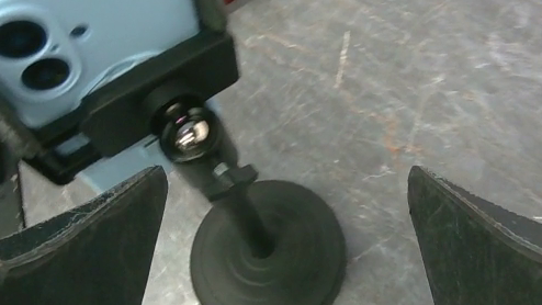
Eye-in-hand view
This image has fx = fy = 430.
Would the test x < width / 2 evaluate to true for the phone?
Yes.

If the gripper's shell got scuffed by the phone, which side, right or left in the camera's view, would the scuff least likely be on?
Right.

